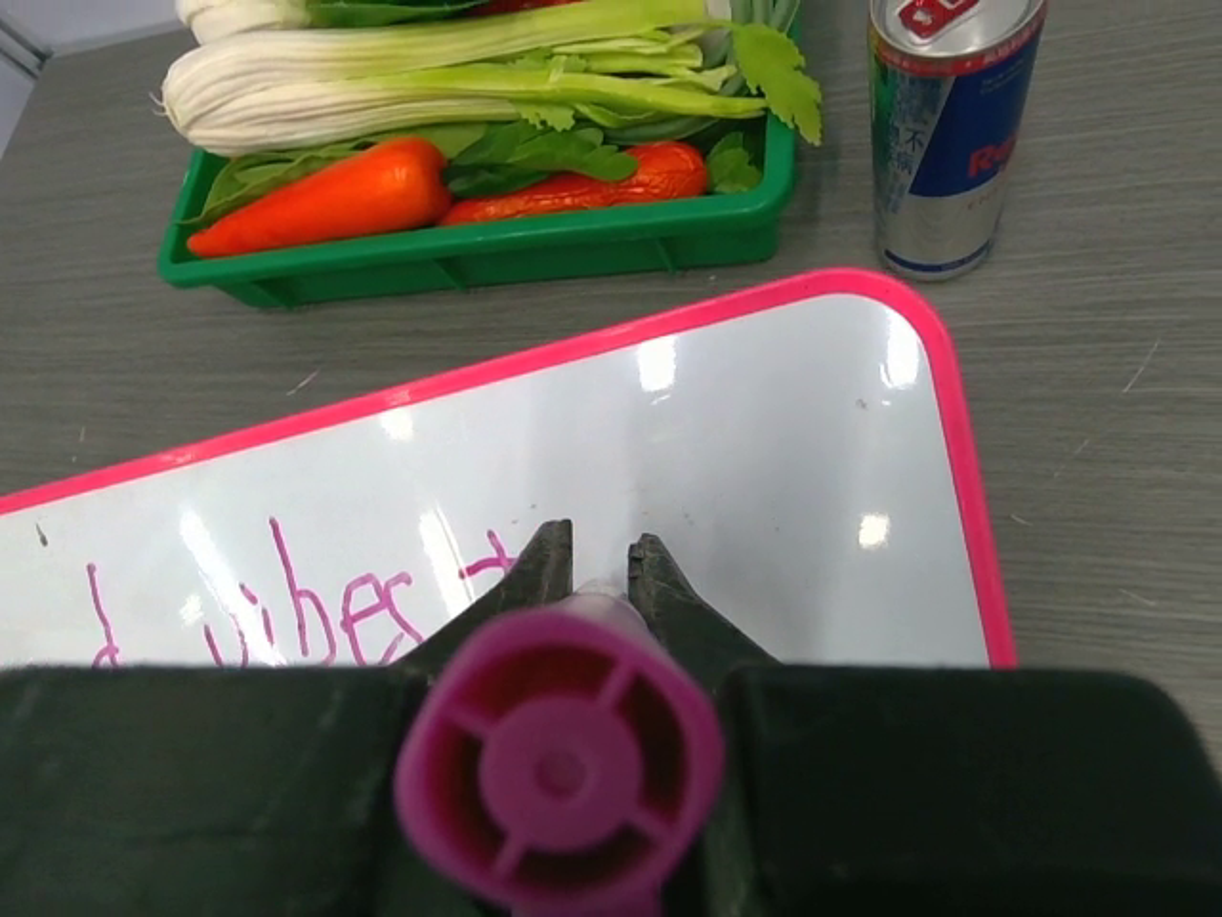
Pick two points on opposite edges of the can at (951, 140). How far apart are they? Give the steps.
True size: about 4.9 cm
Opposite edges: (873, 140), (1016, 140)
Size in the image = 1016 - 873 = 143 px
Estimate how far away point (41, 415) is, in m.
0.529
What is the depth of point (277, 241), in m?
0.402
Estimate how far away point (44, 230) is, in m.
0.603
